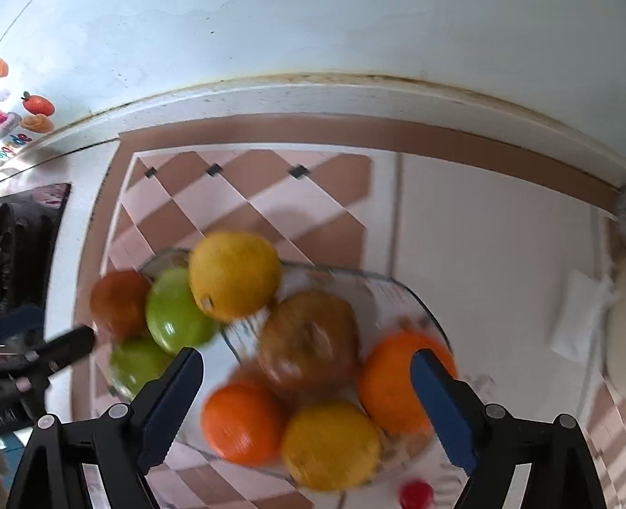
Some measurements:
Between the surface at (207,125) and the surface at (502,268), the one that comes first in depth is the surface at (502,268).
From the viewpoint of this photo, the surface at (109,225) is 26.2 cm away.
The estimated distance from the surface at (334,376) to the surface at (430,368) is 6.9 cm.
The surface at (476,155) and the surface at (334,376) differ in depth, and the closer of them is the surface at (334,376).
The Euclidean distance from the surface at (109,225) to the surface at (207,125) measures 15.5 cm.
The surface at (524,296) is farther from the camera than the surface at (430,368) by 9.6 cm.
